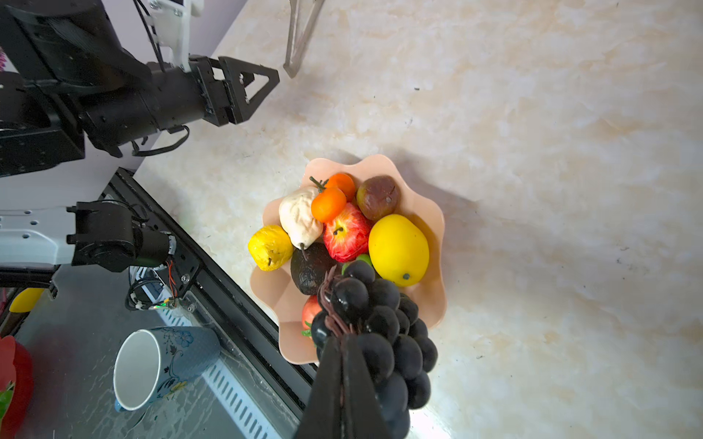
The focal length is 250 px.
The image puts the blue mug @ 182,348 at a depth of 31.7 centimetres.
Out of the spot at pixel 464,378 and the spot at pixel 438,20, closest to the camera is the spot at pixel 464,378.
Comparing the spot at pixel 317,283 and the spot at pixel 302,296, the smaller distance from the camera belongs to the spot at pixel 317,283.
